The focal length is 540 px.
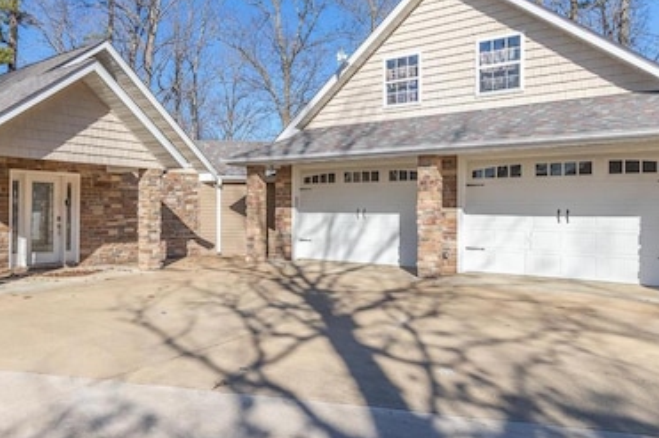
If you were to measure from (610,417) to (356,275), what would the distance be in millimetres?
7104

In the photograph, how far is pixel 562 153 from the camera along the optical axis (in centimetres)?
1064

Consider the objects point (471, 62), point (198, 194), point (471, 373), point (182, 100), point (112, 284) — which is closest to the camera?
point (471, 373)

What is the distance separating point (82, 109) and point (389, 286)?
6876 millimetres

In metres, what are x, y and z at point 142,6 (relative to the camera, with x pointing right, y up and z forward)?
(-8.44, 9.68, 22.94)

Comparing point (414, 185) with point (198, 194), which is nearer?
point (414, 185)

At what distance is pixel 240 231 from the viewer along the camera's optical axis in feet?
54.2

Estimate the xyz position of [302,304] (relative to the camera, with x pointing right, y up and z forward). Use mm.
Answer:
(-454, -1324, 8499)

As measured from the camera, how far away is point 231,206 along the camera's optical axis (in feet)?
54.1

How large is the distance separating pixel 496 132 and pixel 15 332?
28.5 feet

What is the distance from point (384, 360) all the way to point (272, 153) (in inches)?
320

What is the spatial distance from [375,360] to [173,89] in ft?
78.8

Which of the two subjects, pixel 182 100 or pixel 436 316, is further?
pixel 182 100

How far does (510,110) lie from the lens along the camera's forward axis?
11.8 meters

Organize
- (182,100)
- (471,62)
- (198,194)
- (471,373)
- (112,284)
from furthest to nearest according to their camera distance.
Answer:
(182,100), (198,194), (471,62), (112,284), (471,373)

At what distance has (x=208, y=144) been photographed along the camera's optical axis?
19371 millimetres

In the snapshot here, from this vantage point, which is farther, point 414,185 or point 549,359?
point 414,185

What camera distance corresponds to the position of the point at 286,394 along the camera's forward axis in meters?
4.61

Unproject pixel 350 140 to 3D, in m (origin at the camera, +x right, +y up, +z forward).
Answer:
(0.43, 1.80, 12.49)

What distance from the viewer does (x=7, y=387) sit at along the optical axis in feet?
14.3

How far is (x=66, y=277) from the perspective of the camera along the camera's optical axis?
1031 cm

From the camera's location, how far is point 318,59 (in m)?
26.0

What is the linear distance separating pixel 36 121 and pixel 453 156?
8.24m
